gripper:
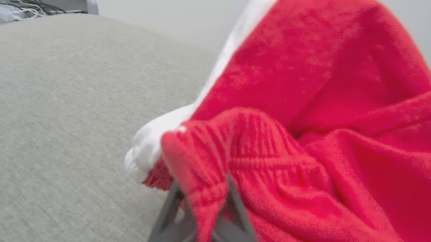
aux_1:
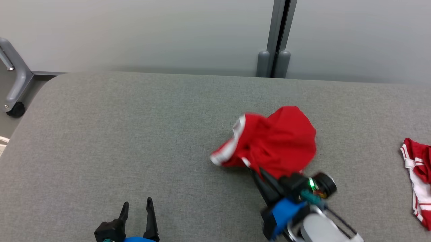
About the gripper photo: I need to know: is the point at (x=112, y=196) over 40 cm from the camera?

No

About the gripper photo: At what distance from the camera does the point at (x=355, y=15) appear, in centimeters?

About 14.6 cm

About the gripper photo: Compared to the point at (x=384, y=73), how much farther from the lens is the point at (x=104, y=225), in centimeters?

About 4.7 cm

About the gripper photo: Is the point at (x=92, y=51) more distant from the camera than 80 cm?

No

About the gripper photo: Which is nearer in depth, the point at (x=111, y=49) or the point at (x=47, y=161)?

The point at (x=47, y=161)

